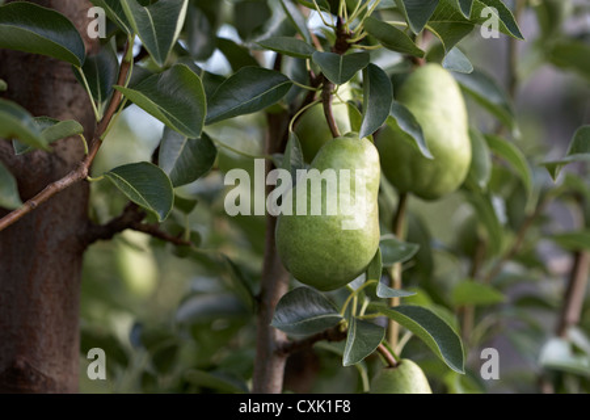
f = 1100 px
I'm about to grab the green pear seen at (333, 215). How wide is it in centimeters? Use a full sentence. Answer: A grasp on the green pear seen at (333, 215) requires a jaw opening of about 6.0 cm.
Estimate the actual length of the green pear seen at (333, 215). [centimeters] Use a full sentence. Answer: Lengthwise, the green pear seen at (333, 215) comes in at around 9.6 cm.
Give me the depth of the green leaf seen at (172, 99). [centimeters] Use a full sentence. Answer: The estimated depth of the green leaf seen at (172, 99) from the camera is 64.7 cm.
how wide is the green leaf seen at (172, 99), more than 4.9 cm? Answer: No.
